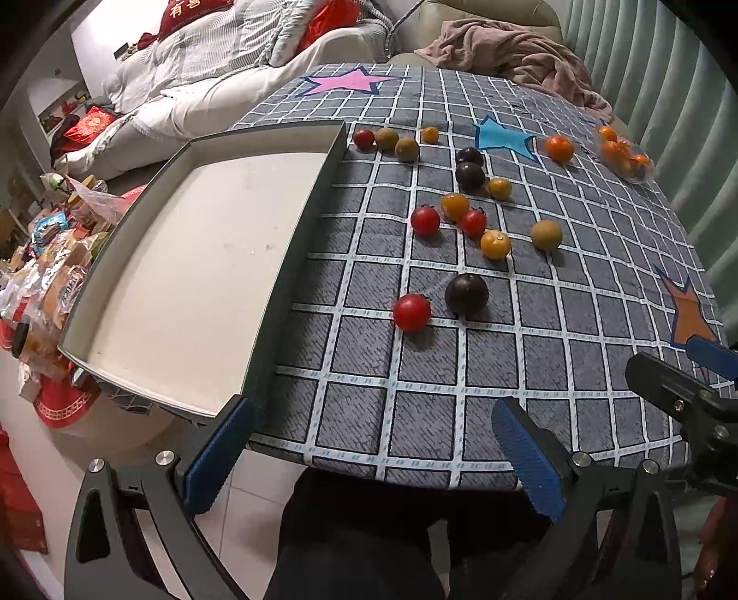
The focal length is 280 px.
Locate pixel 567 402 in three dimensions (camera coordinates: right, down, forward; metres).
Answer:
(0.124, 0.055, 0.144)

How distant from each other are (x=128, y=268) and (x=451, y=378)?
30.2 cm

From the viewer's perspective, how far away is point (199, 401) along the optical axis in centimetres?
14.9

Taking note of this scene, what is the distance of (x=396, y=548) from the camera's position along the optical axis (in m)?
0.190

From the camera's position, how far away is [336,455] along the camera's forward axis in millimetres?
137

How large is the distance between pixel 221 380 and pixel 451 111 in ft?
1.439

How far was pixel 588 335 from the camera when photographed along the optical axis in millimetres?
165

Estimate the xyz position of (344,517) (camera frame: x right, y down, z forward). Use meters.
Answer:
(-0.025, 0.182, 0.210)

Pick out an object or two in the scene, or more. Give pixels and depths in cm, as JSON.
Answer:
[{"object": "dark plum", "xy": [466, 292], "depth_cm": 16.1}, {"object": "shallow dark-rimmed tray", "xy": [295, 259], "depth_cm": 17.6}, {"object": "red tomato", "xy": [412, 312], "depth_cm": 16.0}]

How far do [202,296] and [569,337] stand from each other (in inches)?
10.55

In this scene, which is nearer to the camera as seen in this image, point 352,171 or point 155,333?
point 155,333

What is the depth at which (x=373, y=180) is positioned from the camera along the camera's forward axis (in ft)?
0.797

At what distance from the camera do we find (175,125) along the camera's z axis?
0.920 metres

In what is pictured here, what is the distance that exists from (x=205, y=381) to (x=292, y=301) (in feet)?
0.260

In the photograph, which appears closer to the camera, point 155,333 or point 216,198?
point 155,333

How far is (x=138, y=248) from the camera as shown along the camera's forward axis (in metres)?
0.214

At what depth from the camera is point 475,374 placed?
158 millimetres
